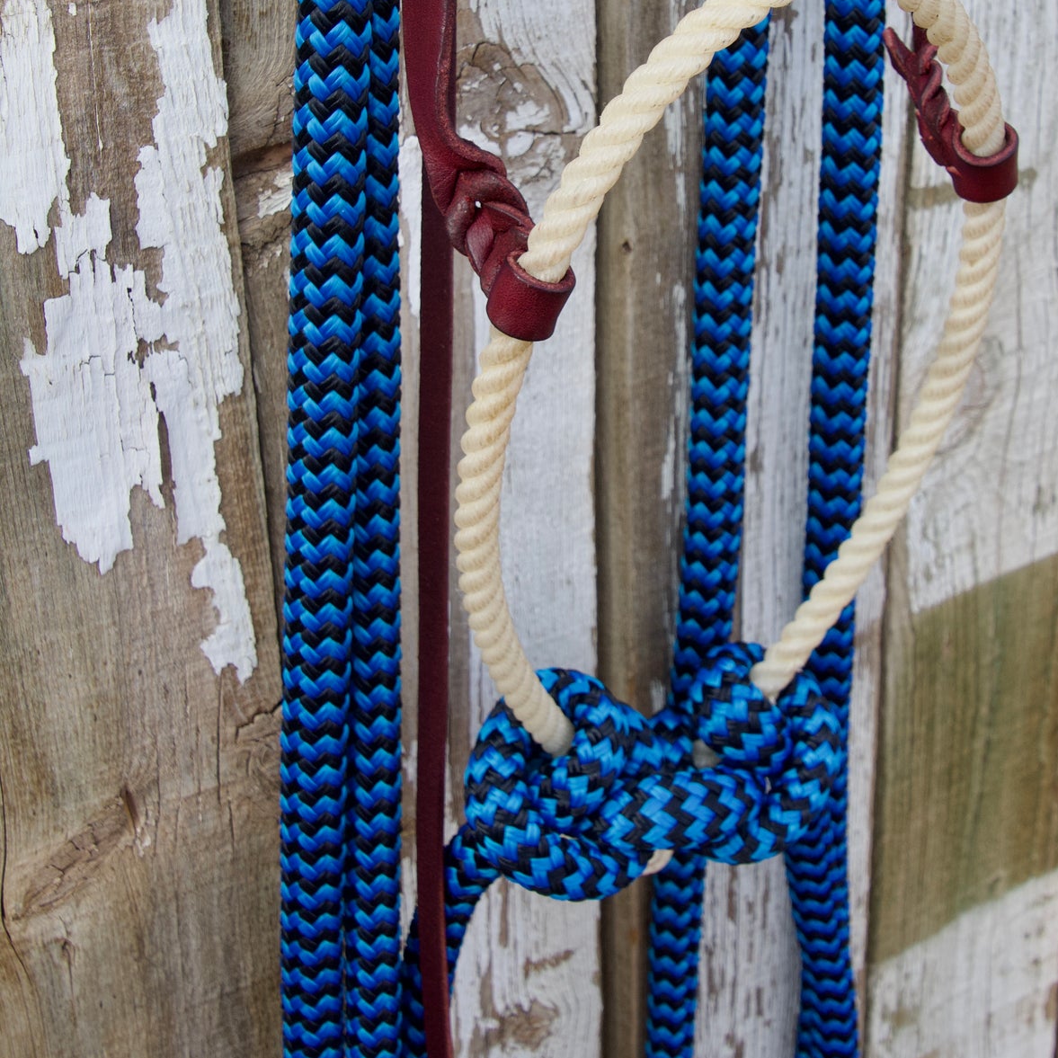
the blue rope loop at (x=651, y=778) measured length (metres) ... 0.121
the cream twisted rope at (x=585, y=211) z distance from camera (metres) ... 0.551
the leather strap knot at (x=946, y=128) maximum length (metres) ... 0.060
